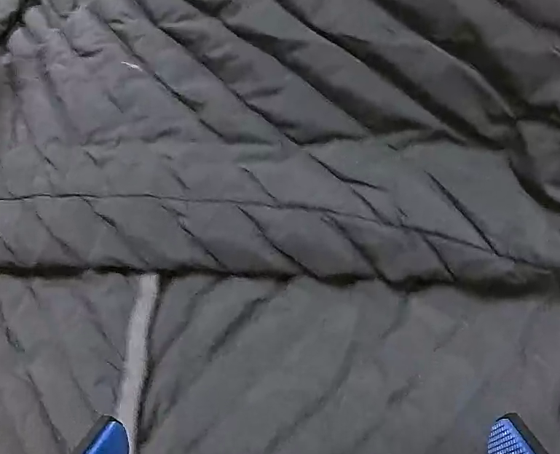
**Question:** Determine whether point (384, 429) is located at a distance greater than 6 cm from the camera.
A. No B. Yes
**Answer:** B.

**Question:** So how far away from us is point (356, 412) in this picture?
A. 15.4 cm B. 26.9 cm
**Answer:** A.

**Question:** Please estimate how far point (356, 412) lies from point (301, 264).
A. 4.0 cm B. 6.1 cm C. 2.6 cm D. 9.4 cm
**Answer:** B.

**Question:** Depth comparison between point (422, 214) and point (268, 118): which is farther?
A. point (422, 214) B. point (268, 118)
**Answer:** B.

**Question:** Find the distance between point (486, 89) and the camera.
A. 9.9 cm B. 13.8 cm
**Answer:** B.

